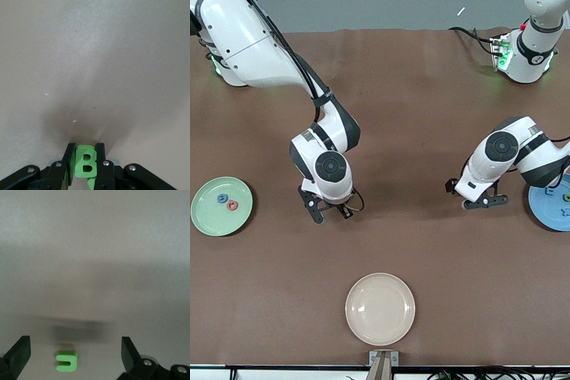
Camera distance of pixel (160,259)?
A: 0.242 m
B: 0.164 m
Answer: B
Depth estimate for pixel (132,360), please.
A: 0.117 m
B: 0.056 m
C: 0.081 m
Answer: A
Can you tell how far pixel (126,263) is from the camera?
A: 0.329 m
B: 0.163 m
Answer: B
